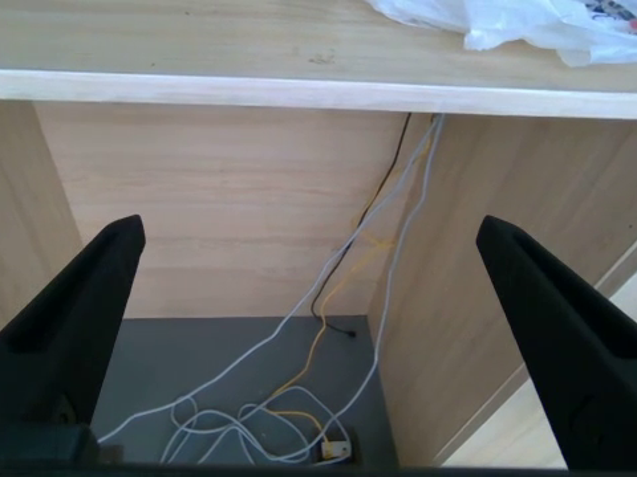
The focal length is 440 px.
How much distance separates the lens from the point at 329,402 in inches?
44.39

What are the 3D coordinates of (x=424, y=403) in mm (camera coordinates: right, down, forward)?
(214, 346, 934)

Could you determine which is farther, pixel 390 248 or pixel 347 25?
pixel 390 248

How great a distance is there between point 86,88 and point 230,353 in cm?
98.7

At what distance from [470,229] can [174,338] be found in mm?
812

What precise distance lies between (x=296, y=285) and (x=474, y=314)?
53.6 cm

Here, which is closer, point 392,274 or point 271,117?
point 271,117

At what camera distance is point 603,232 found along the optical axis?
504mm

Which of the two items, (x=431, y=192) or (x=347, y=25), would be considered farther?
(x=431, y=192)

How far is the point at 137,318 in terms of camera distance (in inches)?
46.91

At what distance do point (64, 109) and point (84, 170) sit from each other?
0.443 feet

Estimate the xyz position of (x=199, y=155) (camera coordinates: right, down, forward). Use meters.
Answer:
(-0.240, -0.163, 0.859)

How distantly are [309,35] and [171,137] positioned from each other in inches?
22.56

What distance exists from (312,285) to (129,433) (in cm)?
58.0

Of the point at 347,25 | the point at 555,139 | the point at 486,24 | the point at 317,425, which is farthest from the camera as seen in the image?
the point at 317,425

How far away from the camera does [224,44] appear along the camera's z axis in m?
0.299

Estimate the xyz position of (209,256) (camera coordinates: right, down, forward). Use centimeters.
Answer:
(-27.6, 4.6, 106.4)

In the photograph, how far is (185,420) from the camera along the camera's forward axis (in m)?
1.047

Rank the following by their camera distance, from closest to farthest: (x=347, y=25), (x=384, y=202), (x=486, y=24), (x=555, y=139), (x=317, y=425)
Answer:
(x=486, y=24), (x=347, y=25), (x=555, y=139), (x=384, y=202), (x=317, y=425)

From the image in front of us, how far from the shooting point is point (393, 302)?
109.0cm

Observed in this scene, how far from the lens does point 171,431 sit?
1.025m

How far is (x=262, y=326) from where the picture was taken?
4.011 feet

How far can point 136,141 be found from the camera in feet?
2.688
